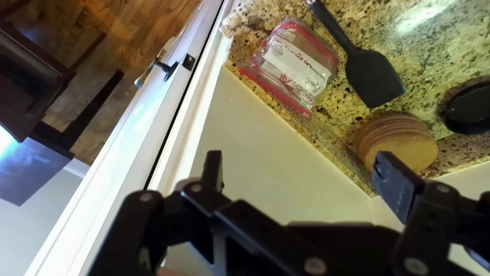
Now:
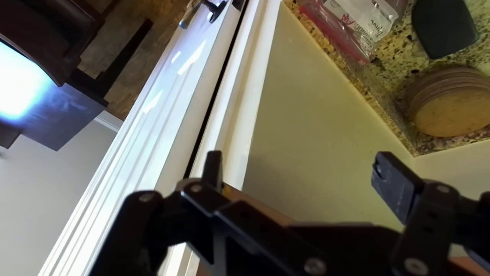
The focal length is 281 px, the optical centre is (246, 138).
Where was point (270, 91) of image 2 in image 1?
[205, 153]
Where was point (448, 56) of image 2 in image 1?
[385, 104]
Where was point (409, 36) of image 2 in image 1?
[347, 89]
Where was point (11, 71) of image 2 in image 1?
out of view
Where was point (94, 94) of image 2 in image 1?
[59, 147]
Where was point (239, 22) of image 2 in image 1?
[189, 81]
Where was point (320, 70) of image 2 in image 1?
[265, 124]
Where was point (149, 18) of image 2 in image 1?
[119, 70]
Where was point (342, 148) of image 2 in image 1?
[287, 200]
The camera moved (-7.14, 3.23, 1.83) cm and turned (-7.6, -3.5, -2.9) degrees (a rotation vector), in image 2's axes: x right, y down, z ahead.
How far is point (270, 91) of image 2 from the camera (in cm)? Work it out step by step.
In image 1: (205, 153)
Lens distortion: small
Without the rotation = (205, 153) rotated by (7.6, 3.5, 2.9) degrees = (223, 114)
Parallax in x = 223 - 270 = -47 px
Pixels from centre = 223 - 246 = -23 px
Depth = (focal length * move right - pixels from centre * move ahead) / parallax = (281 * (-7.14) - (-23) * 1.83) / (-47) = (-2006.34 - (-42.09)) / (-47) = -1964.25 / (-47) = 41.8 cm
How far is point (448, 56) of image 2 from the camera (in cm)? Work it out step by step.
In image 1: (385, 104)
Lens distortion: small
Without the rotation = (385, 104) rotated by (7.6, 3.5, 2.9) degrees = (413, 72)
Parallax in x = 413 - 448 = -35 px
Pixels from centre = 413 - 246 = 167 px
Depth = (focal length * move right - pixels from centre * move ahead) / parallax = (281 * (-7.14) - 167 * 1.83) / (-35) = (-2006.34 - 305.61) / (-35) = -2311.95 / (-35) = 66.1 cm
